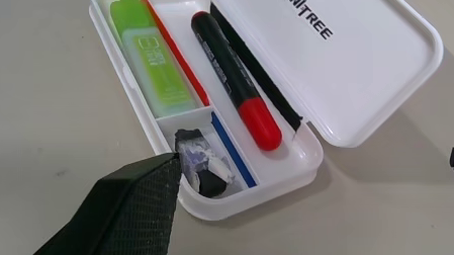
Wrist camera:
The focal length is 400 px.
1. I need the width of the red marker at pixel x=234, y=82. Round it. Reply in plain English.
I'd estimate 2 cm.
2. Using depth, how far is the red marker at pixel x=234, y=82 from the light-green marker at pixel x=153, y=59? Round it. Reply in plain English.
I get 6 cm.
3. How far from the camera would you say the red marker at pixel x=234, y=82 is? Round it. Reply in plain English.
28 cm, roughly.
